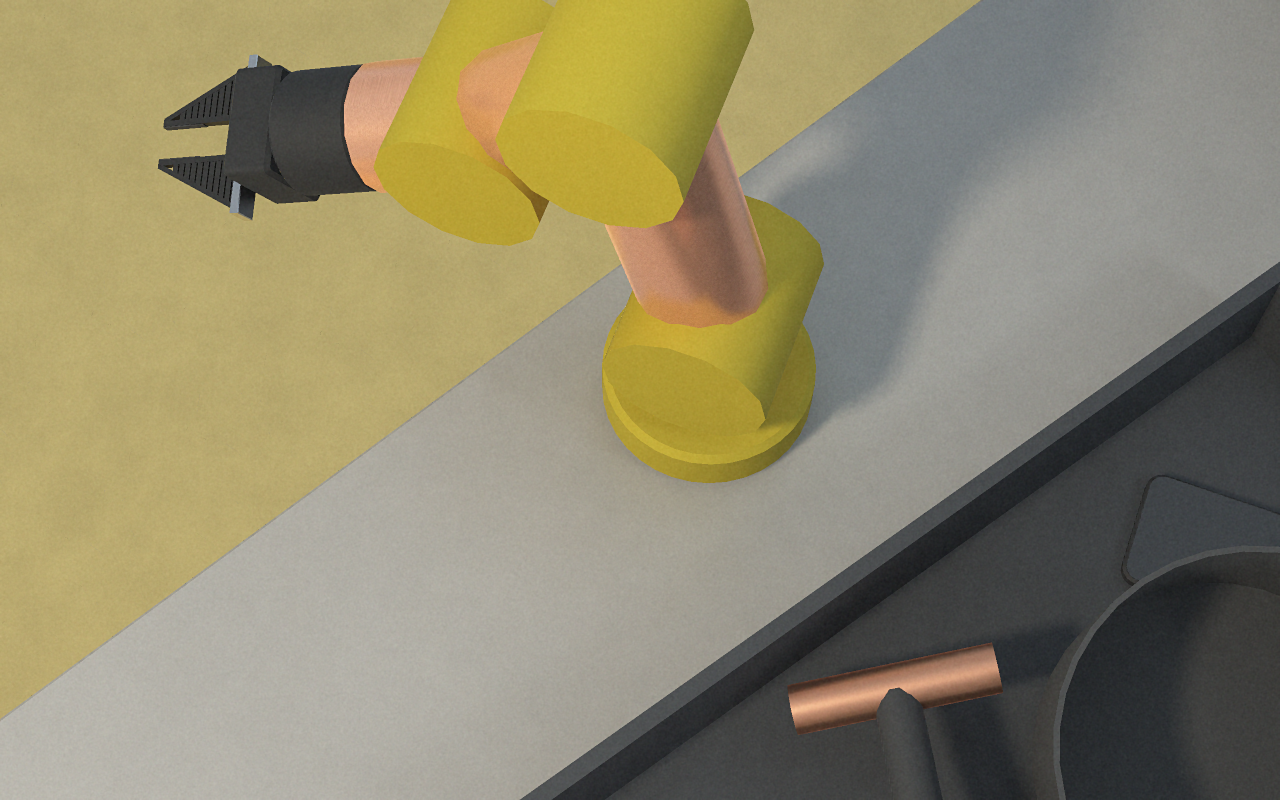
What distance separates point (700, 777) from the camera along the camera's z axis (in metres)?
1.295

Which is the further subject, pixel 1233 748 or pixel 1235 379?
pixel 1235 379

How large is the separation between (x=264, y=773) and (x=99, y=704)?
10.0 centimetres

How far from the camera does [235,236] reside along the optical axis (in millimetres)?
2310

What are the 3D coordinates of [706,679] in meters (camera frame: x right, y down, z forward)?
(0.035, 0.145, 1.243)

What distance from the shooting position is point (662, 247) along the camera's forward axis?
1.188 meters

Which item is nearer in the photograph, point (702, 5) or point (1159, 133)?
point (702, 5)

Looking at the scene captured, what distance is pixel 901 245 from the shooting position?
56.64 inches

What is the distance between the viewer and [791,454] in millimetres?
1379

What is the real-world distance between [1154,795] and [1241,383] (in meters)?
0.274

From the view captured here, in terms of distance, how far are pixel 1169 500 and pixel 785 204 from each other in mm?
290

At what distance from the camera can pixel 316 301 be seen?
228.2cm

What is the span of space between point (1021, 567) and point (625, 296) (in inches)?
11.11

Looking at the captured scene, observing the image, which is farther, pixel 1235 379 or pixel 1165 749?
pixel 1235 379

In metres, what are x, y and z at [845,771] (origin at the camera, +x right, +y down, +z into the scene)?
(0.111, 0.202, 1.297)

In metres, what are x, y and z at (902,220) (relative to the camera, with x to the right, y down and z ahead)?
(0.159, -0.109, 1.446)

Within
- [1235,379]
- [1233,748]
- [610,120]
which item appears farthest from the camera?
[1235,379]

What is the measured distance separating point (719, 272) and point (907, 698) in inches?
9.58

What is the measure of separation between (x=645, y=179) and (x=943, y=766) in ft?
1.297

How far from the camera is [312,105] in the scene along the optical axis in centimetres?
128.3

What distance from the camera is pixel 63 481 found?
2.199 metres

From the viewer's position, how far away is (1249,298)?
134.2cm

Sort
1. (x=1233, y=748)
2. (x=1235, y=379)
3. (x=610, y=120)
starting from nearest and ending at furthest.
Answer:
(x=610, y=120) < (x=1233, y=748) < (x=1235, y=379)
